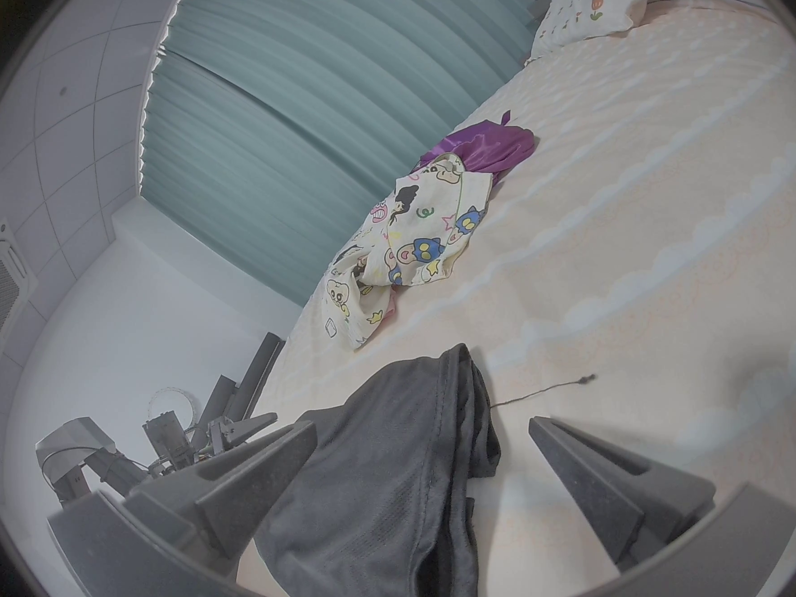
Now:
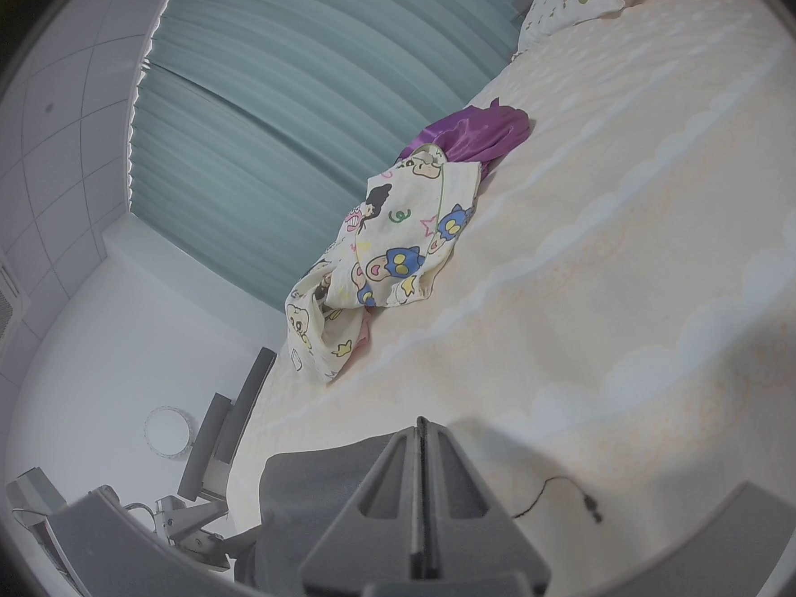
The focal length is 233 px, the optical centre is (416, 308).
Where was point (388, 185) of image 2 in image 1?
[415, 186]
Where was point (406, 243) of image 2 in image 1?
[430, 234]
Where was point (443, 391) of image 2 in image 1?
[463, 335]
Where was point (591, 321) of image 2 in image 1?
[558, 285]
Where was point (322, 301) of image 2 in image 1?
[359, 278]
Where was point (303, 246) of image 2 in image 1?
[314, 235]
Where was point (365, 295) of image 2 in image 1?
[395, 275]
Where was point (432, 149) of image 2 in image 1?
[452, 157]
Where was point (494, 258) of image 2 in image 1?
[500, 248]
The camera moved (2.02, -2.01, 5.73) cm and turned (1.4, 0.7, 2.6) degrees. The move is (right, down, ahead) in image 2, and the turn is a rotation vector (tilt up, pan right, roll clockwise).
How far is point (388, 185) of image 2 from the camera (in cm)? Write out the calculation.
Same point in image 1: (415, 186)
Lens distortion: too large to triangulate
Depth ≈ 24.3 cm
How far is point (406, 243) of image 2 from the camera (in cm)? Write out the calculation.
Same point in image 1: (430, 234)
Lens distortion: small
Without the rotation = (430, 234) rotated by (-1.4, -0.7, -2.6) degrees = (424, 240)
Disparity in x = 424 - 406 = 18 px
Pixels from centre = 424 - 416 = 8 px
Depth = (focal length × move right - pixels from centre × move ahead) / disparity = (233 × 2.02 - 8 × 5.73) / 18 = (470.66 - 45.84) / 18 = 424.82 / 18 = 23.6 cm
